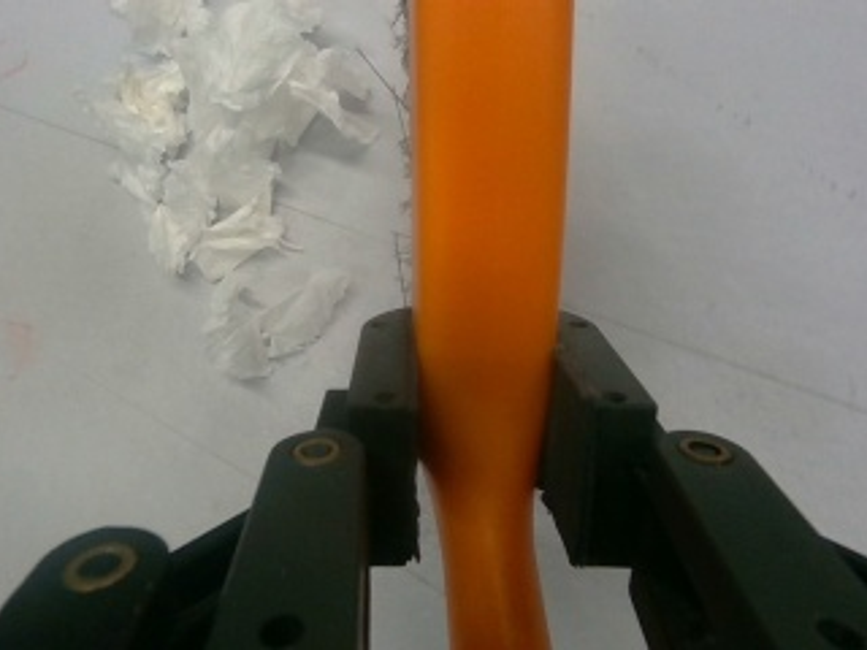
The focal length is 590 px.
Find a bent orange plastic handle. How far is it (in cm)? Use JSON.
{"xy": [489, 44], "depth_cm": 7.8}
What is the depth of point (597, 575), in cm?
15.8
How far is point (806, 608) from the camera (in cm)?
4.8
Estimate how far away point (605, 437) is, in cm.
7.5
